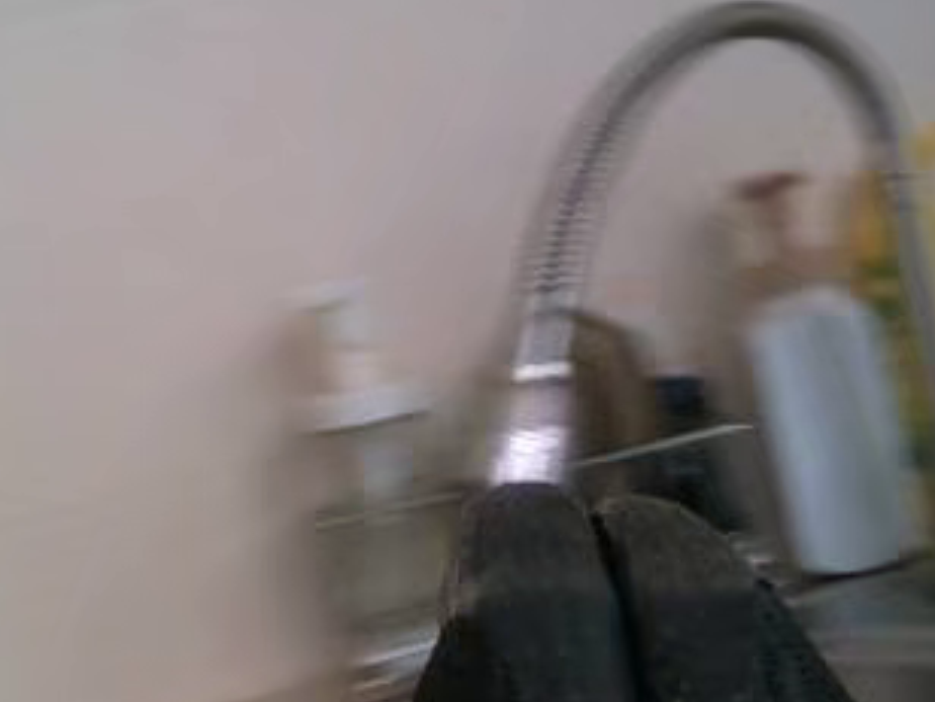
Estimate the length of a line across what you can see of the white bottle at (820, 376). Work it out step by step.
Actual size: about 18.0 cm
Endpoints: (774, 177), (866, 571)
Size in the image = sqrt((866 - 774)^2 + (571 - 177)^2) = 405 px
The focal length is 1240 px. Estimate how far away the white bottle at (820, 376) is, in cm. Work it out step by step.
Distance = focal length * actual size / size in the image = 1240 * 18.0 / 405 = 55.1 cm
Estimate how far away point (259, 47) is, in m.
0.571
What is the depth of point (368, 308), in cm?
58.1
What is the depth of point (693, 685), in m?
0.068
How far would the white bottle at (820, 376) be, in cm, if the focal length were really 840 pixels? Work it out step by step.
Distance = focal length * actual size / size in the image = 840 * 18.0 / 405 = 37.3 cm
